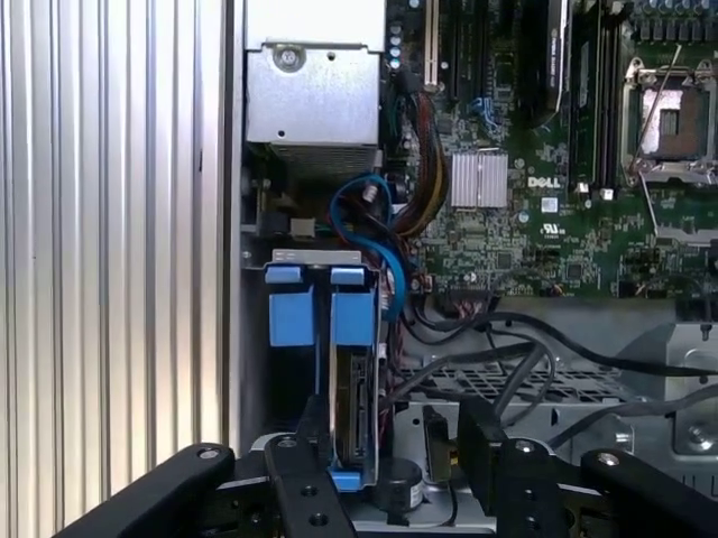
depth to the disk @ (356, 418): 0.228m
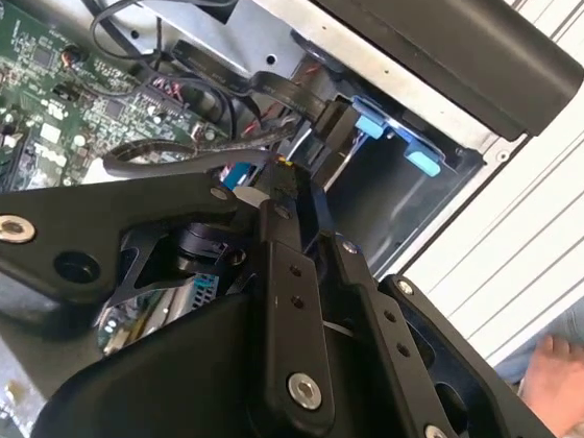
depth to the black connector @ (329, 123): 0.125m
